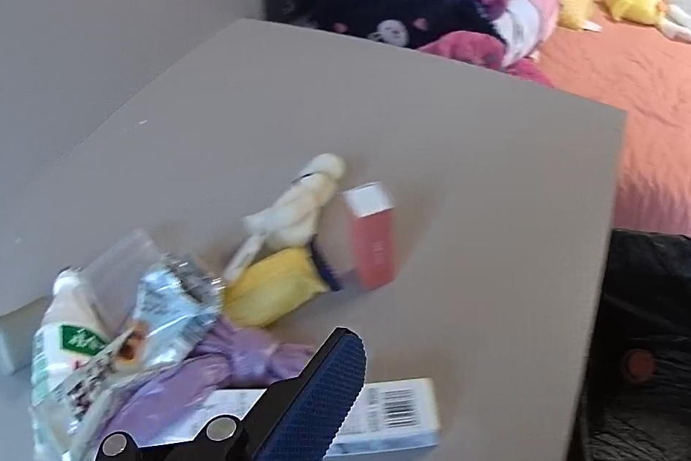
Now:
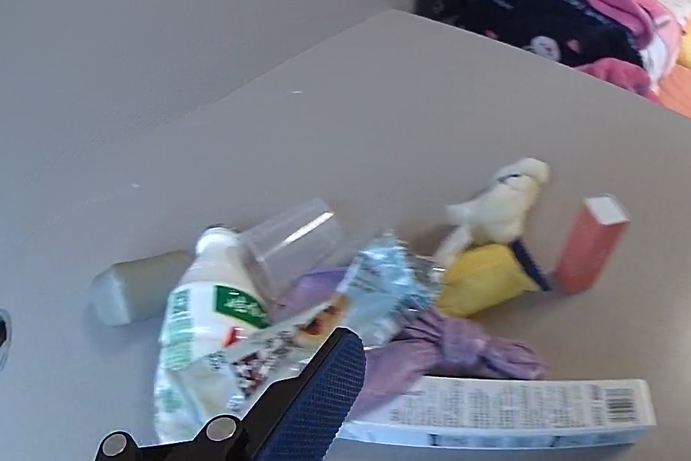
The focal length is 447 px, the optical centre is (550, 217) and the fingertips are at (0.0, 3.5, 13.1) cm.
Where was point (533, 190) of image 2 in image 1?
[327, 187]
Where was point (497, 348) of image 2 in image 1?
[282, 356]
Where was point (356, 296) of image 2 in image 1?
[152, 319]
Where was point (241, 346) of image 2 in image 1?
[73, 377]
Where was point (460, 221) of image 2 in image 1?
[252, 231]
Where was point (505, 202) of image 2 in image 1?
[289, 206]
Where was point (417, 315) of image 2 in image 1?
[209, 331]
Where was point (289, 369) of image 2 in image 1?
[106, 392]
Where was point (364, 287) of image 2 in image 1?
[156, 310]
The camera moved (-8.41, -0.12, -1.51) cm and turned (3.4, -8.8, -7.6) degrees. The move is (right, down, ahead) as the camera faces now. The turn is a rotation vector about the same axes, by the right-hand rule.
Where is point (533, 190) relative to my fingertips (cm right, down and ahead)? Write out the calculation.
In image 1: (327, 187)
Lens distortion: too large to triangulate
Depth by eye ≈ 28.4 cm
Right of the camera = (x - centre x) * depth / focal length = (533 - 550) * 28.4 / 447 = -1.1 cm
Down from the camera = (y - centre y) * depth / focal length = (190 - 217) * 28.4 / 447 = -1.7 cm
Offset = (right, down, depth) - fingertips = (-1.1, -1.7, 28.4) - (0.0, 3.5, 13.1) = (-1.1, -5.2, 15.3) cm
If I closed now, would that point be between the fingertips? no
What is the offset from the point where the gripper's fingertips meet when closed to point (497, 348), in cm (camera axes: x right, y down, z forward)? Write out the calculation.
In image 1: (282, 356)
Lens distortion: too large to triangulate
Depth by eye ≈ 21.0 cm
Right of the camera ≈ -2.6 cm
Down from the camera ≈ 6.4 cm
Offset = (right, down, depth) - fingertips = (-2.6, 6.4, 21.0) - (0.0, 3.5, 13.1) = (-2.6, 2.9, 7.9) cm
If I closed now, would that point be between the fingertips? no
